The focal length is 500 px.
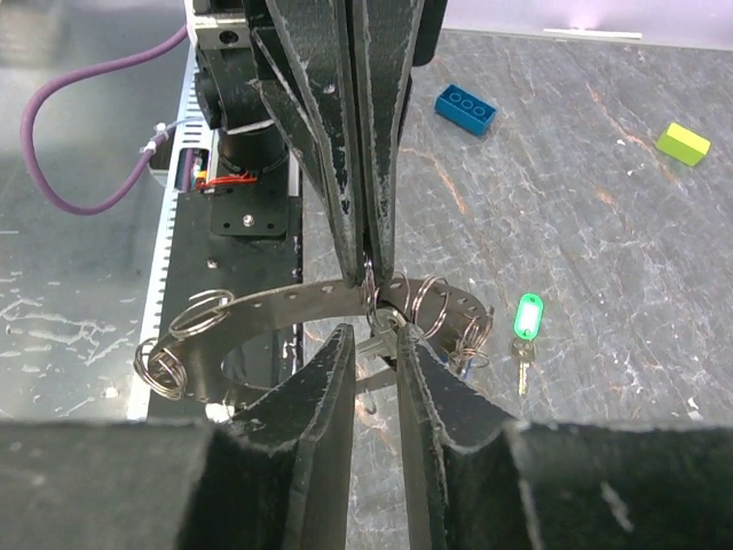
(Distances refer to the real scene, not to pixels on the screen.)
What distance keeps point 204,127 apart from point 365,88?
454mm

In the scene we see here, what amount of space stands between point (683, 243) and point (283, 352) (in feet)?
1.438

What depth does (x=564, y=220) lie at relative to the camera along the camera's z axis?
52.1 cm

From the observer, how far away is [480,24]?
0.723m

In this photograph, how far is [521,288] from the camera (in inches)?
18.74

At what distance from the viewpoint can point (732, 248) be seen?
52.8 centimetres

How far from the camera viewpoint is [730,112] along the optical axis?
25.06 inches

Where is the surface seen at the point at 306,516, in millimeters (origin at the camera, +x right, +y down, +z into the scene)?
(-7, 29, 59)

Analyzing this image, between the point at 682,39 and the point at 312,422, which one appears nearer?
the point at 312,422

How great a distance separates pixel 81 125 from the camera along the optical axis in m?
0.509

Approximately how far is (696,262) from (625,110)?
0.222 m

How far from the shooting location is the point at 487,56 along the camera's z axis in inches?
24.92

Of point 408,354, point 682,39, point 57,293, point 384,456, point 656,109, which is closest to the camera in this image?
point 408,354

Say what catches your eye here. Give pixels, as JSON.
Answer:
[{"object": "curved silver metal keyring", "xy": [276, 305]}]

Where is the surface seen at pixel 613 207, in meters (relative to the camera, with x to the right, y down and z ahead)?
(0.273, -0.074, 0.536)

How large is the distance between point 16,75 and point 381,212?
0.579 meters

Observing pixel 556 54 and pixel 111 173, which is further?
pixel 556 54

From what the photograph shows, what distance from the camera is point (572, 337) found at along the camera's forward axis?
45.7 centimetres
